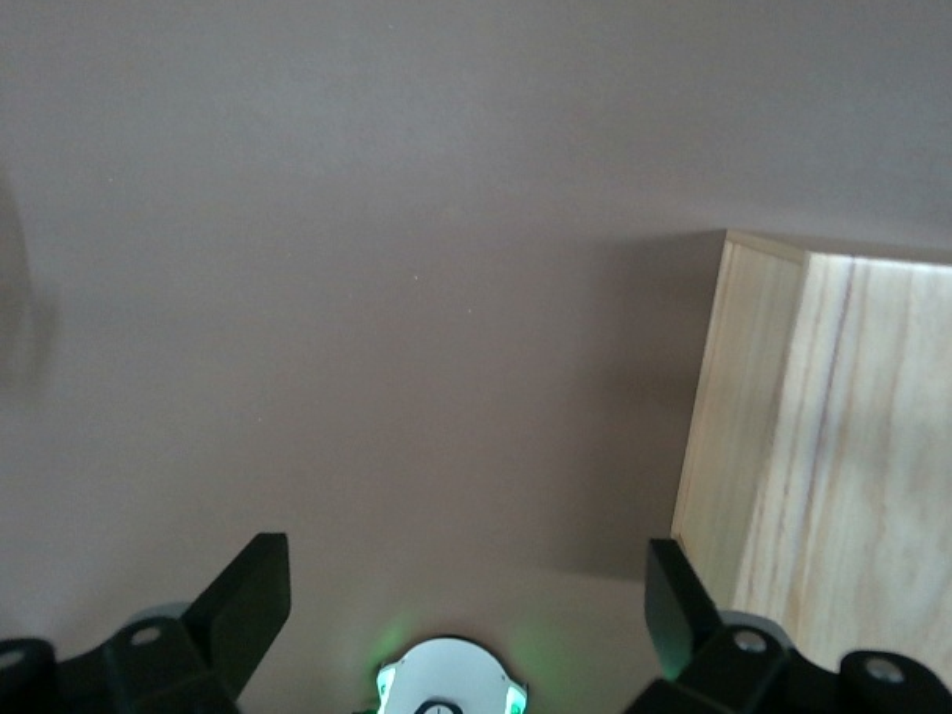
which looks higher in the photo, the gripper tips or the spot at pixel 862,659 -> In the photo, the gripper tips appear higher than the spot at pixel 862,659.
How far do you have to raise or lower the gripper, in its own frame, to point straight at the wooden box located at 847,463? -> The gripper should go 0.046 m down.
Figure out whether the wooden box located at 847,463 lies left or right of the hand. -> That's right.
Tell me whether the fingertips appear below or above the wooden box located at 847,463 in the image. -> The fingertips appear below the wooden box located at 847,463 in the image.
